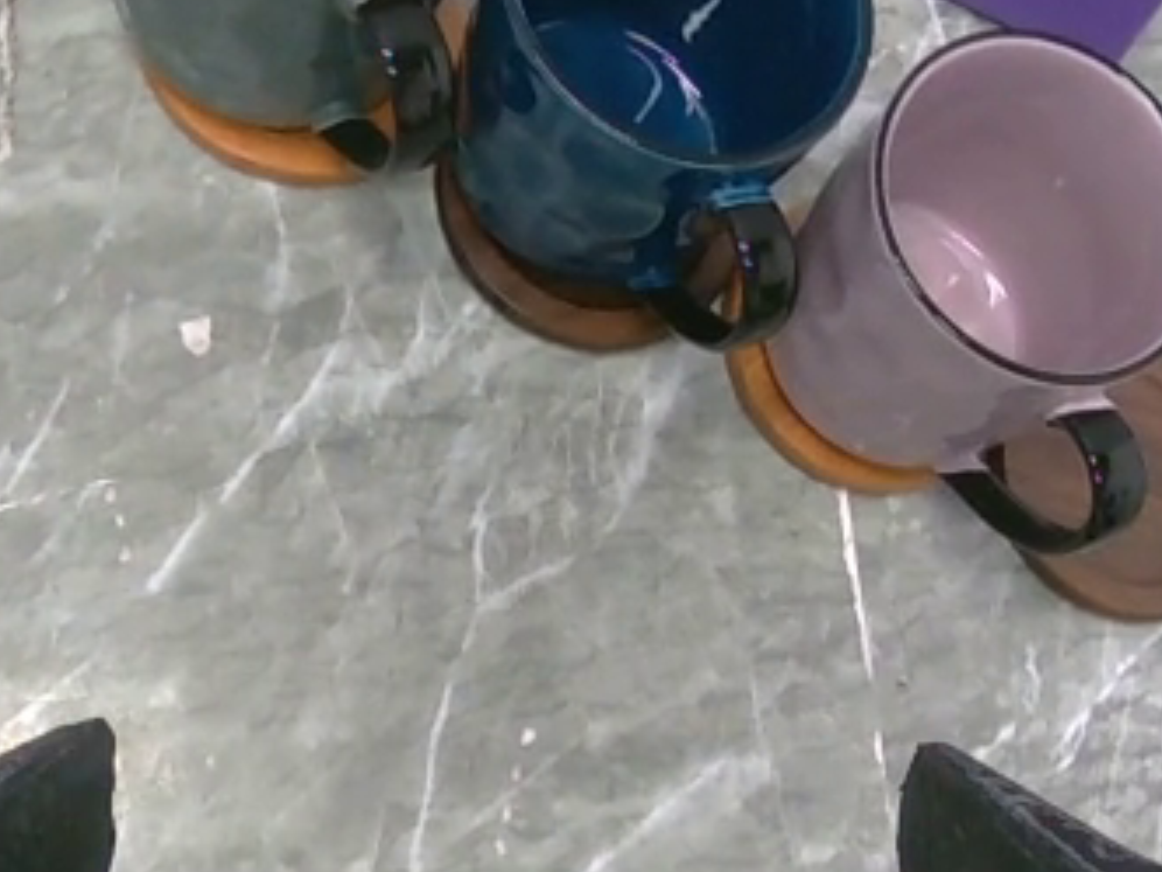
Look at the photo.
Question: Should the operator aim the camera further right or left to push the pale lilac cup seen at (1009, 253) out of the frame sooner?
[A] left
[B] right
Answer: [A] left

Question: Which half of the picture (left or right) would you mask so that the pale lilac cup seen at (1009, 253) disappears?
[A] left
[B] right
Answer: [B] right

